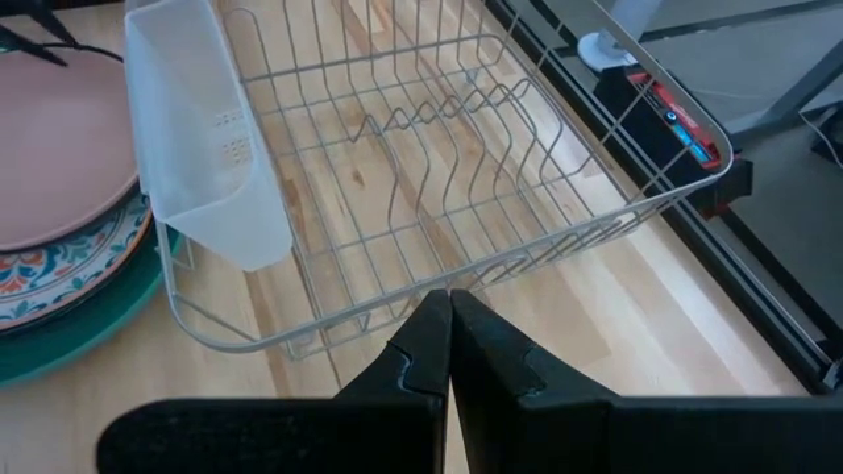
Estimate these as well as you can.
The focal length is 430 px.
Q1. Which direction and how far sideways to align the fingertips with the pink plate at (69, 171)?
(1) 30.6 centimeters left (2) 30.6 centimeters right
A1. (1)

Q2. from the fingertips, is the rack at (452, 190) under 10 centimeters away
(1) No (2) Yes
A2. (1)

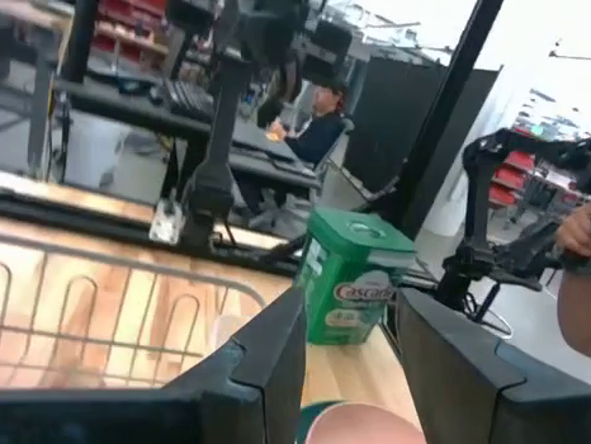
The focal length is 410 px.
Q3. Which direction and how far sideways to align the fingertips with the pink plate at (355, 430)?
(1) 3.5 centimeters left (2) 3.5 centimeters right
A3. (2)

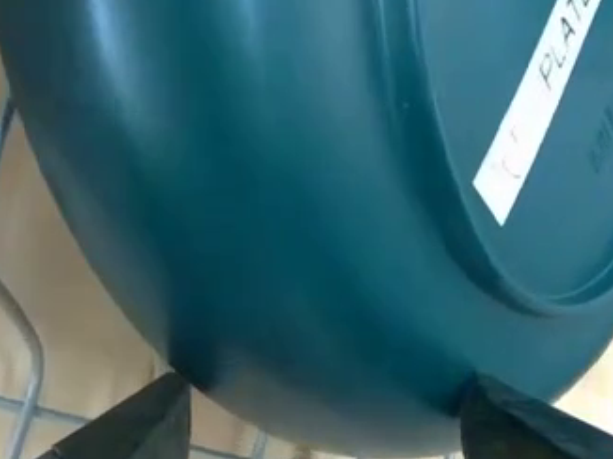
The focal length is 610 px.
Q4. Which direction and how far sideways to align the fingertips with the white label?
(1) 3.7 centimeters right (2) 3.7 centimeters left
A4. (1)

